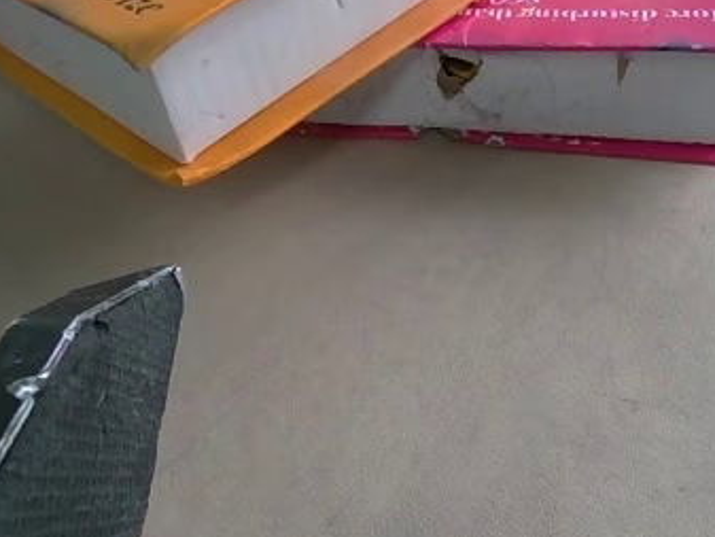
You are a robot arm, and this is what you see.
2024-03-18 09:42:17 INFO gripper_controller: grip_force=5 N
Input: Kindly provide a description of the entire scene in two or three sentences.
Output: Two books lie at the top of the view on a greyish-beige surface, with a corner of the orange one pointing towards the camera and a pink one to its right. The pink book has visible damage along its page edges, and the lettering on its cover appears upside down. A dark, textured gripper finger with a shiny, ragged edge enters from the lower left, and the remainder of the surface is empty.
Input: Camera distance of the spot at (578, 240) (cm)? Answer in JSON.
Output: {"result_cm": 16.3}
Input: From this vantage point, how far off is the spot at (527, 493) (cm)? Answer in JSON.
Output: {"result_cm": 13.0}
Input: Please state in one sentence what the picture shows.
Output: The picture shows an orange book and a worn pink book on a plain greyish surface, with a dark gripper finger visible at the lower left.
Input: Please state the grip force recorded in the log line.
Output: 5 N
Input: In this picture, how far from the camera is the thin pink book at (633, 5) (cm)? Answer in JSON.
Output: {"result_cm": 16.8}
